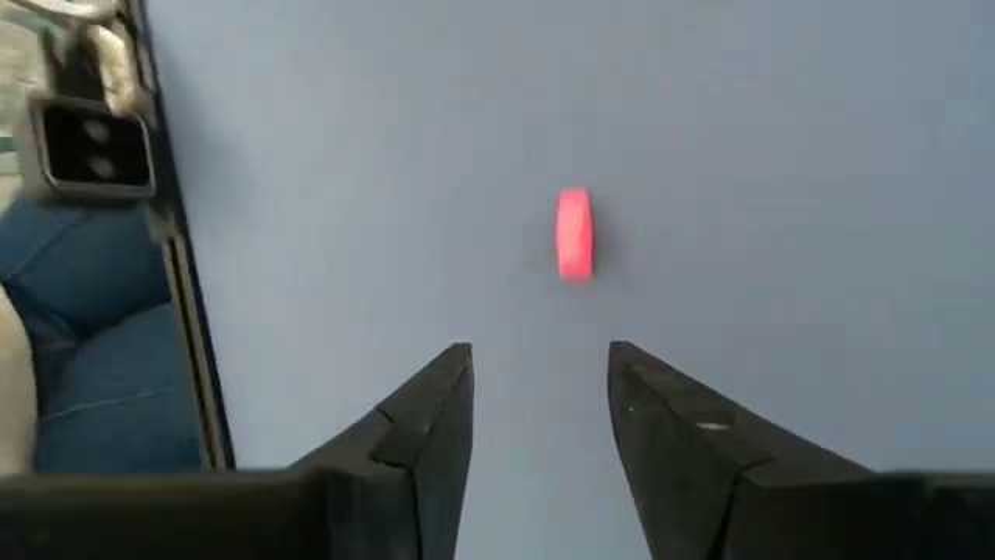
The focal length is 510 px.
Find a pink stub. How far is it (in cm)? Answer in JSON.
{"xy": [576, 227], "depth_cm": 16.5}
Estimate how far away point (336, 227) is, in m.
0.229
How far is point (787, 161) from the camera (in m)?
0.144
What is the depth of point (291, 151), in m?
0.240
